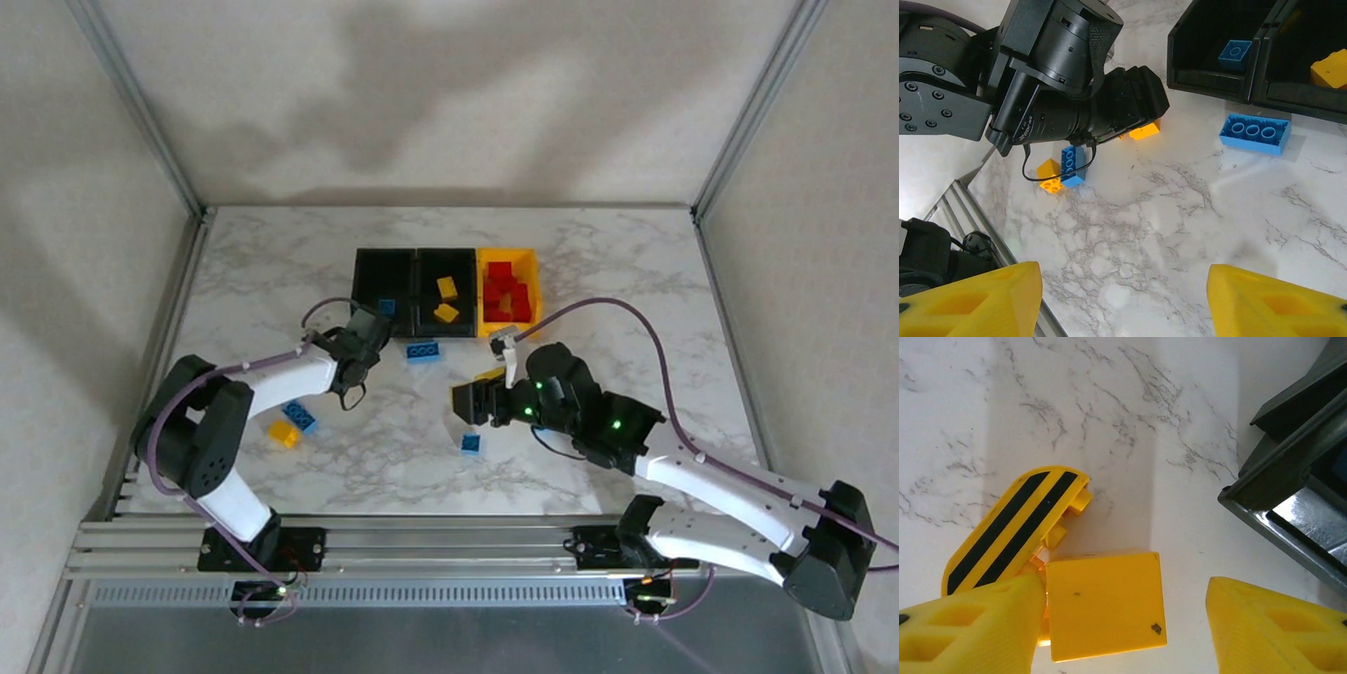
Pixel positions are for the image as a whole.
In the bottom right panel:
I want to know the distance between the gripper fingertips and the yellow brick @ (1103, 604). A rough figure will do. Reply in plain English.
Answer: Estimated at 1 cm.
